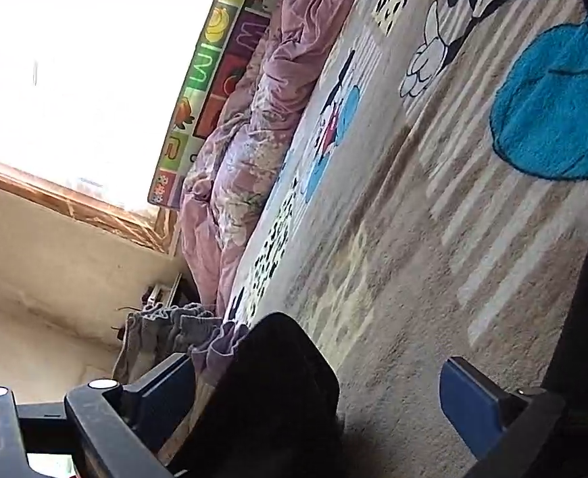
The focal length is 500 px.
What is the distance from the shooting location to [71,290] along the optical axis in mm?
2282

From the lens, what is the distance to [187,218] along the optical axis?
70.09 inches

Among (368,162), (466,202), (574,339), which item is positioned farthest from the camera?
(368,162)

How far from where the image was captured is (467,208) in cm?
22.7

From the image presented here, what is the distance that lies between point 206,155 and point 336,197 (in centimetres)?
128.6

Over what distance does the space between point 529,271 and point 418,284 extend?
0.095 metres

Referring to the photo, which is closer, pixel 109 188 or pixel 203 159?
pixel 203 159

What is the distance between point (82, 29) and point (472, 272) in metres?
1.963

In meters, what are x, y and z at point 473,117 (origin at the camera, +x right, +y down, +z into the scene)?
(0.097, -0.067, 0.257)

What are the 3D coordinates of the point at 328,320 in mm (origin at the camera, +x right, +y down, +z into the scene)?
(27, 65, 401)

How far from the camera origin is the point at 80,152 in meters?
2.004

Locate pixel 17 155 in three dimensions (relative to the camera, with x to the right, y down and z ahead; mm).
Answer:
(-1253, -380, 2023)

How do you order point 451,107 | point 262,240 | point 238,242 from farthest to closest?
1. point 238,242
2. point 262,240
3. point 451,107

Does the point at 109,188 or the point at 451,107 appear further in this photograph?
the point at 109,188

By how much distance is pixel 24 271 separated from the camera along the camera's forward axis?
7.358 ft

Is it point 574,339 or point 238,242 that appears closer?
point 574,339

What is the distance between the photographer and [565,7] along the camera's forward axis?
0.615 ft

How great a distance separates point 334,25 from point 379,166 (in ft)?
3.115

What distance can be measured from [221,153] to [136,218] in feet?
2.169

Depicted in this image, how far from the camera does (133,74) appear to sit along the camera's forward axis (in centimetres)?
182.0

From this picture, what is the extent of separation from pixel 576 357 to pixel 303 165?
32.34 inches

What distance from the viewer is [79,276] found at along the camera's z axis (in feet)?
7.338

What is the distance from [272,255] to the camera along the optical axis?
908 millimetres
